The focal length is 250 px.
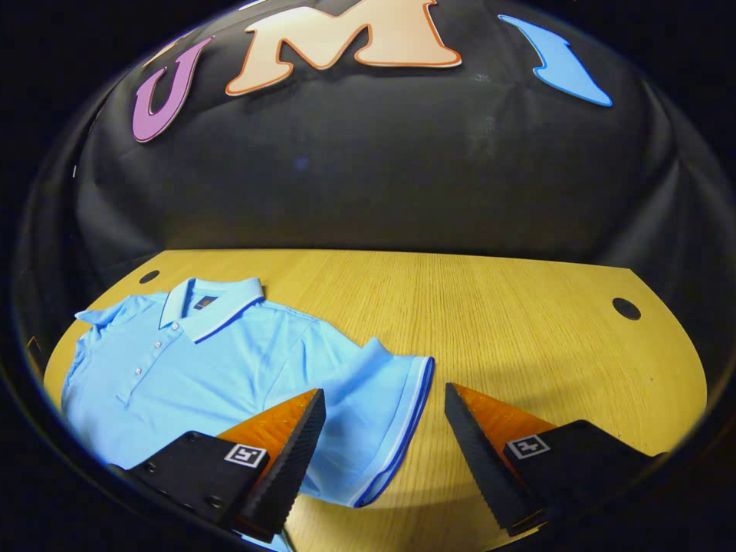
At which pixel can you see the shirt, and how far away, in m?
(198, 368), 0.187 m

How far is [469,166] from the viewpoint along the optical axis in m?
0.309

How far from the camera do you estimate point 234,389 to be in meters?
0.171

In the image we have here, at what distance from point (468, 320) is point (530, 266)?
204mm

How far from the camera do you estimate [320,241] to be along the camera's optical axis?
1.378ft

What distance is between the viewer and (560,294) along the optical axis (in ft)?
0.885

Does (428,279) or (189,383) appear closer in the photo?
(189,383)

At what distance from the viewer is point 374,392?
0.176 meters

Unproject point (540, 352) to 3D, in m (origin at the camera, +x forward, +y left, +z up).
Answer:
(0.191, -0.173, -0.087)

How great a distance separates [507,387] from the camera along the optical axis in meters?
0.164

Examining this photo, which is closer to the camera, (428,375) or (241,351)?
(428,375)

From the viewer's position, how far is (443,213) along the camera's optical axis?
363 mm

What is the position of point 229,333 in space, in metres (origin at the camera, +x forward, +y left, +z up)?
(0.242, 0.160, -0.073)

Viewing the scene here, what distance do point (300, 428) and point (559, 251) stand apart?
1.630 feet

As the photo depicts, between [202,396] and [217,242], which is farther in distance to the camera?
[217,242]

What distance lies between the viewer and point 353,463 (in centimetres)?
12.0

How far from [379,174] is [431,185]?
0.079 meters

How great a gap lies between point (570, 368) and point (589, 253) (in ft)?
1.152
